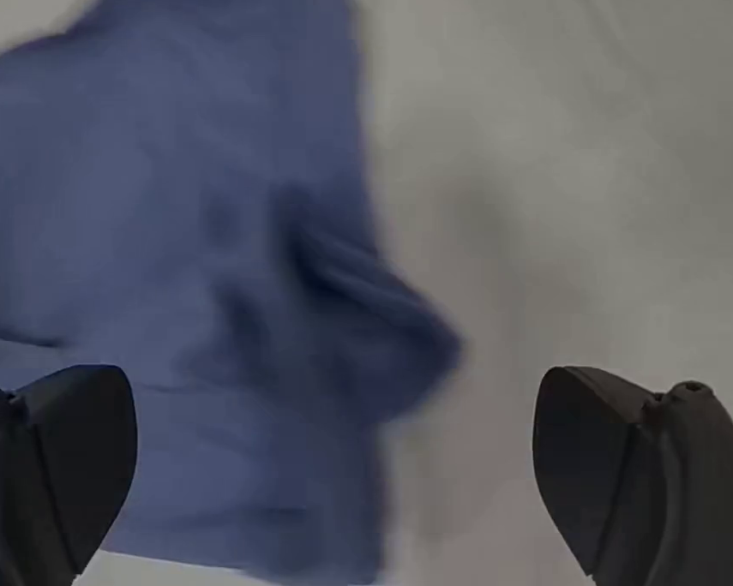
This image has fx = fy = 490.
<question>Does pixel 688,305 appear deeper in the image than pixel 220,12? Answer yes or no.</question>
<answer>No</answer>
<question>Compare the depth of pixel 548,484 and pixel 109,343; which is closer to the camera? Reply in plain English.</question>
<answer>Out of pixel 548,484 and pixel 109,343, closest to the camera is pixel 548,484.</answer>
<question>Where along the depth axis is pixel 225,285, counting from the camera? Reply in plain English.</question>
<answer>From the viewpoint of this photo, pixel 225,285 is 24.6cm away.</answer>
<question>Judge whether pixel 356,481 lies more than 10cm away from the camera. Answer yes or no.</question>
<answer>Yes</answer>
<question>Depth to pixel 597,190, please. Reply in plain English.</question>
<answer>Along the camera's viewing axis, pixel 597,190 is 24.3cm out.</answer>
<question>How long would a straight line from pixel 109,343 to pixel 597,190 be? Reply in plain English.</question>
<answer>The actual distance between pixel 109,343 and pixel 597,190 is close to 27.8cm.</answer>
